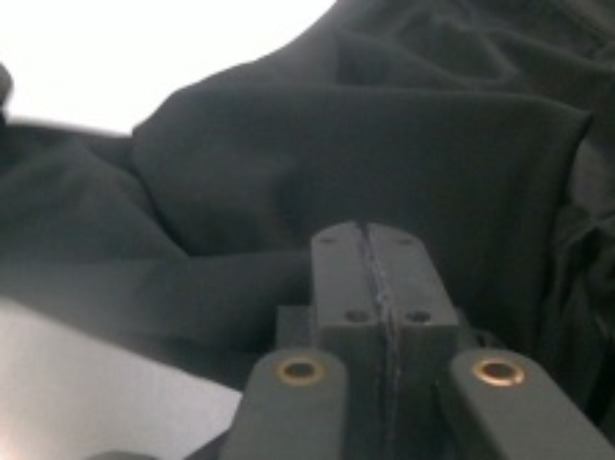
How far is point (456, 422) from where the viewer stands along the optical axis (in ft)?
0.224

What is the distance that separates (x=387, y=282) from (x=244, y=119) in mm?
116

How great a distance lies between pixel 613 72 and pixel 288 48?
0.133 meters

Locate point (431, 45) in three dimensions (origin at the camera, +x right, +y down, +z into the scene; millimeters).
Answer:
(53, -78, 255)

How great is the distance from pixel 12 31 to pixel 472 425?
323 mm

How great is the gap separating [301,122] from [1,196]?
0.089m

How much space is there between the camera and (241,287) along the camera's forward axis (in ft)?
0.475

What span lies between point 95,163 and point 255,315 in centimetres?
7.7

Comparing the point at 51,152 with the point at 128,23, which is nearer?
the point at 51,152

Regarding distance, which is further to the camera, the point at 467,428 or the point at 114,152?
the point at 114,152

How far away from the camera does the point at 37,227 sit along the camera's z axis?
6.45 inches

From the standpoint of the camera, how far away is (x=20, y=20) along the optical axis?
12.39 inches

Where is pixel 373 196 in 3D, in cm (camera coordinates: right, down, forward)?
(1.9, -1.0, 17.4)

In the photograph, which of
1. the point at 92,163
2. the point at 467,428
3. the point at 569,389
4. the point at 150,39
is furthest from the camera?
the point at 150,39

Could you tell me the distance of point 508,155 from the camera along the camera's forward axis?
17.6 cm

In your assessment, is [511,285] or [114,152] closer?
[511,285]

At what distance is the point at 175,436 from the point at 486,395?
121 mm

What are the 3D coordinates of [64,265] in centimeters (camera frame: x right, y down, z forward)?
(-6.4, 0.9, 15.7)

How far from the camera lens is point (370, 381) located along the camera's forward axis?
0.260 feet

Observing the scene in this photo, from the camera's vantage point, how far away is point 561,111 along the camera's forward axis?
18.1 cm

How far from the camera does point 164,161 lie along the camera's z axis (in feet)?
0.624

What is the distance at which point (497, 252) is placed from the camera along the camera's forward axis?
0.540 ft

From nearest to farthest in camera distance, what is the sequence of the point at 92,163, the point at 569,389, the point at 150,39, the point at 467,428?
the point at 467,428 < the point at 569,389 < the point at 92,163 < the point at 150,39
